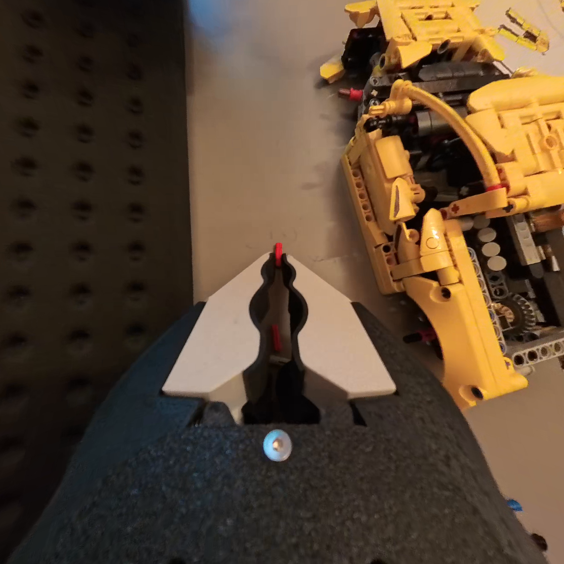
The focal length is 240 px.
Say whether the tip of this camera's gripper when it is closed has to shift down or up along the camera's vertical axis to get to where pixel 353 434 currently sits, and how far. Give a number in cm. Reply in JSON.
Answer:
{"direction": "down", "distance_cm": 4.8}

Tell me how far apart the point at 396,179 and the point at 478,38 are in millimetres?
112

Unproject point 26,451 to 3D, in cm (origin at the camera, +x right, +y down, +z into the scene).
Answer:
(-11.0, 7.3, 10.2)

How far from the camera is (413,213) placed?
0.399ft

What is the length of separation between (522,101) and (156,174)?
184 millimetres

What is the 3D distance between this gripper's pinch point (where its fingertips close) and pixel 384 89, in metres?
0.126

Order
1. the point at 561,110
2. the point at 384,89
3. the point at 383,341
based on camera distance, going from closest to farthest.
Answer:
the point at 383,341 → the point at 561,110 → the point at 384,89

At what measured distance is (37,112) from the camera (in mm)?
122

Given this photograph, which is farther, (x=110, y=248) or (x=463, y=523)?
(x=110, y=248)

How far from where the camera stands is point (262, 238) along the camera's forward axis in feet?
0.508

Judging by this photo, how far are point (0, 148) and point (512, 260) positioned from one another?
26.9 cm

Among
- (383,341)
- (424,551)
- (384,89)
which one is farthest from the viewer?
(384,89)

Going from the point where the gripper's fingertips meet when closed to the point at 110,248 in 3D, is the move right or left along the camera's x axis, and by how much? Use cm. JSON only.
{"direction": "left", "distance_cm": 8.7}

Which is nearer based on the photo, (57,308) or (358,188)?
(57,308)

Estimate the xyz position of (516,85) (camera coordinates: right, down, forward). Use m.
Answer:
(0.107, -0.090, 0.108)

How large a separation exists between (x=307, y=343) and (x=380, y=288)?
98 millimetres

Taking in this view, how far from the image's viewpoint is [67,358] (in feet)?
0.361

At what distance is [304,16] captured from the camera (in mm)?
182

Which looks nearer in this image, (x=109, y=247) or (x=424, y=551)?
(x=424, y=551)

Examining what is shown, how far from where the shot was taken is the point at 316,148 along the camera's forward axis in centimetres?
16.9

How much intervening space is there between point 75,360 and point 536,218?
267 mm

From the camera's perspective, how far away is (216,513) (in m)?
0.041

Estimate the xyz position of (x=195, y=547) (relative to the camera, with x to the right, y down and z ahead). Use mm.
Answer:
(-14, 42, 38)

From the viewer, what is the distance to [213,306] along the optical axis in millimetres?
93

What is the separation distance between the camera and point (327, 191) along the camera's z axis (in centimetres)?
16.5

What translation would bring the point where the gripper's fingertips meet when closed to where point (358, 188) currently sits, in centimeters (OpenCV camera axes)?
(5.2, -4.7, 0.7)

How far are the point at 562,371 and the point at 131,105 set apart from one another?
0.327 metres
